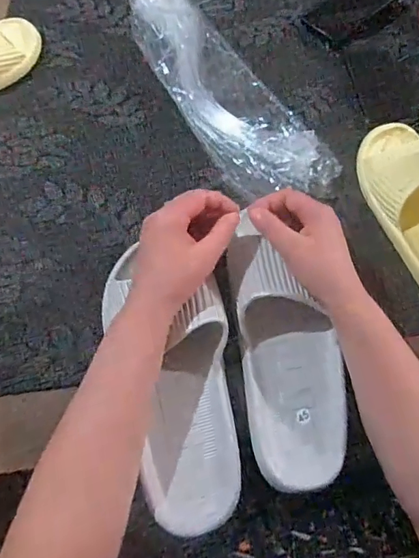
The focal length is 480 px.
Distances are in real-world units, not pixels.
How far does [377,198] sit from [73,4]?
1.764 ft

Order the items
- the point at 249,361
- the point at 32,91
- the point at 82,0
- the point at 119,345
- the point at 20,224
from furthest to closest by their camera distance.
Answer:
the point at 82,0
the point at 32,91
the point at 20,224
the point at 249,361
the point at 119,345

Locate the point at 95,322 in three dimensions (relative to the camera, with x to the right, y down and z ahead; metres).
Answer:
(-0.109, 0.037, 0.509)

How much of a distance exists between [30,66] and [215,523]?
576 millimetres

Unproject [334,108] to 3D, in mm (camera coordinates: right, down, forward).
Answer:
(168, -231, 605)

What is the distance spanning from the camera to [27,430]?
546 mm

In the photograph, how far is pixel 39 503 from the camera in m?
0.392

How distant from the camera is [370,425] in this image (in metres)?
0.440

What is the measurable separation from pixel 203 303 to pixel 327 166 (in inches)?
9.29

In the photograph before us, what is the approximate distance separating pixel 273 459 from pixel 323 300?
14.1 cm

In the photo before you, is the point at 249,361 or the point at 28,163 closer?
the point at 249,361

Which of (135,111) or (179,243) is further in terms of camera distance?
(135,111)

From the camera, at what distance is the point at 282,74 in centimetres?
63.2

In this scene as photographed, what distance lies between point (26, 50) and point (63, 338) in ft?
1.290

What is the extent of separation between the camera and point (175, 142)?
1.917 ft

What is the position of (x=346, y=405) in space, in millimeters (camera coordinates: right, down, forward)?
(129, 114, 458)

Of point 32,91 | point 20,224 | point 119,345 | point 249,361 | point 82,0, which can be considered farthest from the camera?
point 82,0

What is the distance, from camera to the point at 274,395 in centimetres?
46.6

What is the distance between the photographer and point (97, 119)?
0.613 metres

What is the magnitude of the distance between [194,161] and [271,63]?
208mm

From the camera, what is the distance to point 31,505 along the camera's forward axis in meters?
0.397

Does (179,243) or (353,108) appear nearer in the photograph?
(179,243)

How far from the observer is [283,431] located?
0.453 metres
